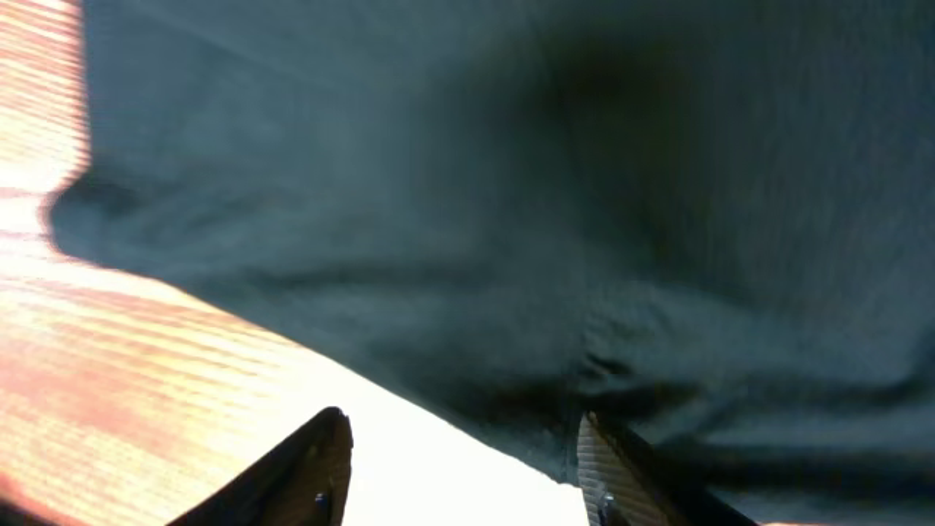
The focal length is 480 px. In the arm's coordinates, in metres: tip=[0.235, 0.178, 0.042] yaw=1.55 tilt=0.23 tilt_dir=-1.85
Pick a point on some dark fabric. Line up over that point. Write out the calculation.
Dark fabric: at (566, 205)
Where the gripper would land: (503, 314)
Offset right in the picture ≈ 0.015 m
Offset up in the picture ≈ 0.035 m
Picture right, in the arm's axes = (cos(yaw), sin(yaw)) = (cos(1.55), sin(1.55)) = (0.021, 1.000)
Picture up, in the arm's axes = (-sin(yaw), cos(yaw)) = (-1.000, 0.021)
Move = offset right · picture right + offset up · picture up = 0.015 · (0.021, 1.000) + 0.035 · (-1.000, 0.021) = (-0.035, 0.016) m
Target = tip + move = (0.235, 0.178) + (-0.035, 0.016) = (0.200, 0.194) m
Length of the move = √((-0.035)² + 0.016²) = 0.038 m
Already lined up (within 0.02 m)? 0.038 ≥ 0.02, so no
